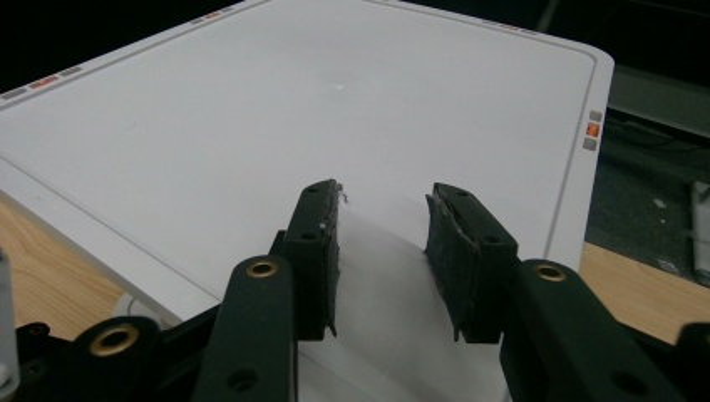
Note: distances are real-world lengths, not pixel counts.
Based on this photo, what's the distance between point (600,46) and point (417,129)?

Close to 157.8 cm.

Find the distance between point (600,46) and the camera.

It's roughly 134.8 cm from the lens.

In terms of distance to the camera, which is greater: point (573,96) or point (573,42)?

It would be point (573,42).

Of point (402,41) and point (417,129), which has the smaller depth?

Point (417,129) is the nearer one.

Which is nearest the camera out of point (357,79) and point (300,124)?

Point (300,124) is in front.

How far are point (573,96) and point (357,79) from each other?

It comes to 11.4 cm.

